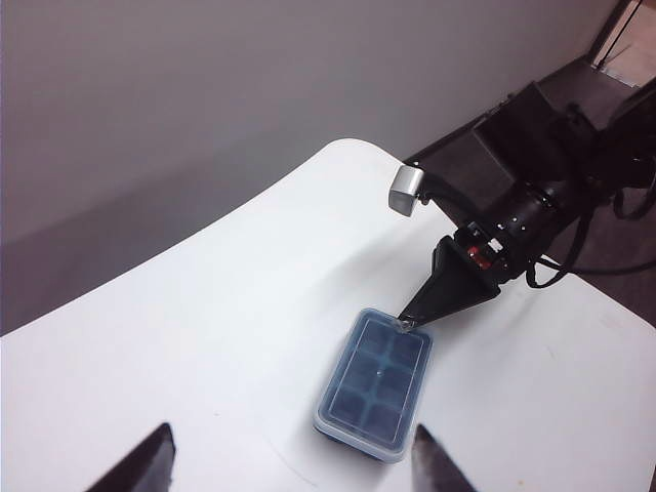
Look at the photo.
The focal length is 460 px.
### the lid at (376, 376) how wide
6.5 centimeters

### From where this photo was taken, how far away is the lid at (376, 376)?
34.7 centimeters

